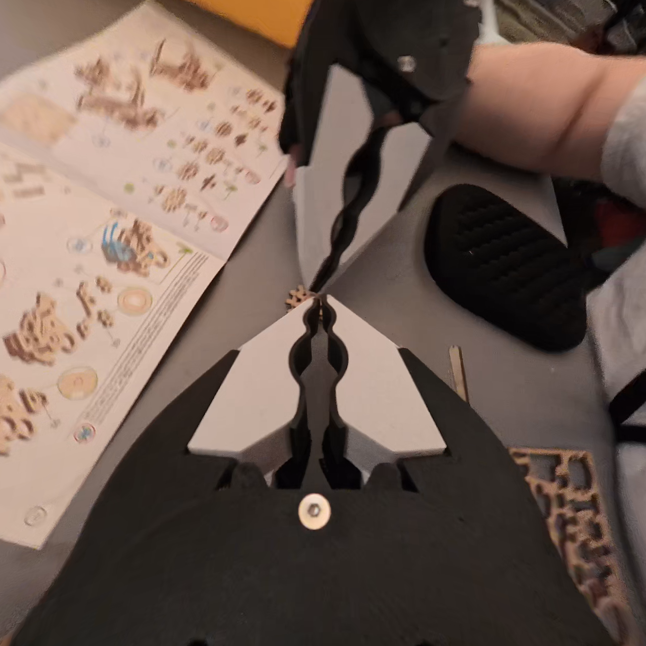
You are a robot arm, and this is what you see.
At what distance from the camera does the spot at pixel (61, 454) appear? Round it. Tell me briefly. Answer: Close to 5 inches.
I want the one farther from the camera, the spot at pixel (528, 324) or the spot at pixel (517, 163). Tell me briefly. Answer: It's the spot at pixel (517, 163).
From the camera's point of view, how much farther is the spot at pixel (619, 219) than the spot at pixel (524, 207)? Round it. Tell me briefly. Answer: 45 inches farther.
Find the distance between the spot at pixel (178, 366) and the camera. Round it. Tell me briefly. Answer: Somewhere near 6 inches.
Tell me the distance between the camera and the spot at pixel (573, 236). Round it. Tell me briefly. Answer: Estimated at 68 inches.
